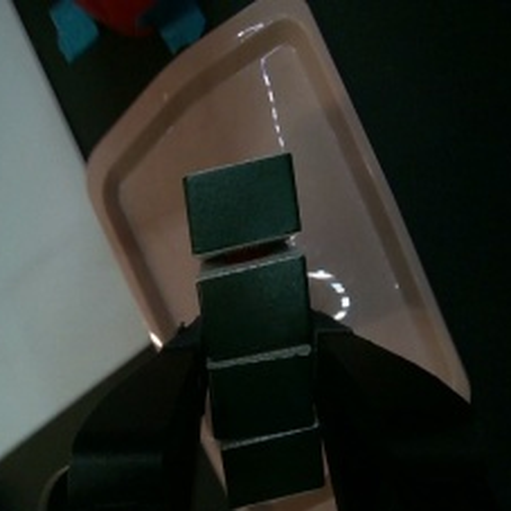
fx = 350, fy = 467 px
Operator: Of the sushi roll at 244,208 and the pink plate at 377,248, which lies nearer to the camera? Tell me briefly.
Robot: The closer one is the sushi roll.
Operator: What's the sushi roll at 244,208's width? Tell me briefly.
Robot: roughly 1.2 inches
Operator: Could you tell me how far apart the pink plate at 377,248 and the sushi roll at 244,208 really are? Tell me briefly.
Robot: Looks like 5.9 inches.
